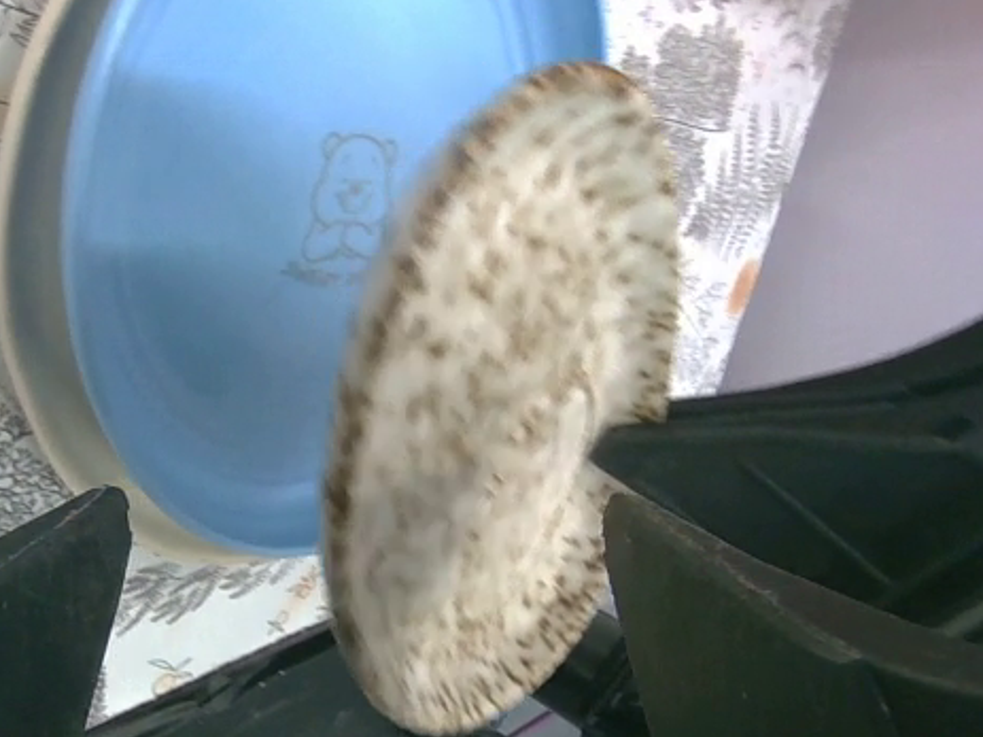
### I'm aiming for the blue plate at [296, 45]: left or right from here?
left

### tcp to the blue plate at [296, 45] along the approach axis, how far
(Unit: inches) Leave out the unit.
4.6

